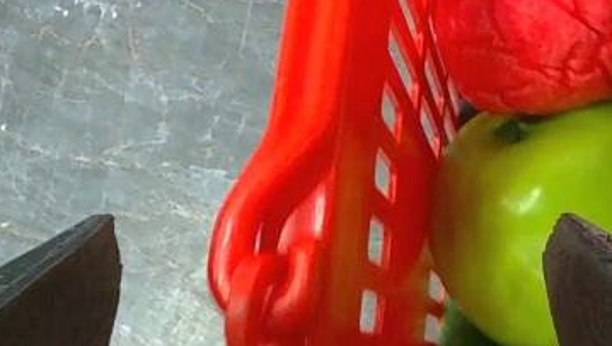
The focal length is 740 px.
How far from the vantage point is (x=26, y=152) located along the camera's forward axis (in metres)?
0.421

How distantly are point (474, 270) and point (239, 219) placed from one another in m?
0.099

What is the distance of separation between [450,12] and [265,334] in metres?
0.109

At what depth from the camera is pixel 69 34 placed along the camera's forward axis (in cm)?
43.1

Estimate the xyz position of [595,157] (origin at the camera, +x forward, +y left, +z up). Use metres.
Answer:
(0.194, -0.078, 0.004)

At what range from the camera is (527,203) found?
19.5cm

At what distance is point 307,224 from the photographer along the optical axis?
140mm

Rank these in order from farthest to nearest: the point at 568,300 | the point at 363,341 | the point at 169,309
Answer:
the point at 169,309 > the point at 363,341 > the point at 568,300

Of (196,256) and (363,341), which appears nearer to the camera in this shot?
(363,341)

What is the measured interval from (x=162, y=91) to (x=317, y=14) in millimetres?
280

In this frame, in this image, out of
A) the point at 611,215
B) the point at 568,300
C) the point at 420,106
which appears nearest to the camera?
the point at 568,300

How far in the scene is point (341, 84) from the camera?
0.467 feet

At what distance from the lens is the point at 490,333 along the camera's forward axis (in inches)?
8.59

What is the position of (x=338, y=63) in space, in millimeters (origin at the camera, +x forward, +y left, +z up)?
(140, -6, 21)

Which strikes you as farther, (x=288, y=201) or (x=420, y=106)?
(x=420, y=106)

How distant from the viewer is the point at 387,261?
0.598 feet

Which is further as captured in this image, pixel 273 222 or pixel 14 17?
pixel 14 17

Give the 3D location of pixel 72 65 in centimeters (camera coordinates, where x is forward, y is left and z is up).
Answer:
(42.6, 13.3, 6.2)

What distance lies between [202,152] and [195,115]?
22mm

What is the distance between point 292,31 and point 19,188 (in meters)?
0.318

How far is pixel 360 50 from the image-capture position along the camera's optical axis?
5.97 inches

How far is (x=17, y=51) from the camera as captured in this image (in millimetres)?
436

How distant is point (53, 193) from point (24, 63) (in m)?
0.081
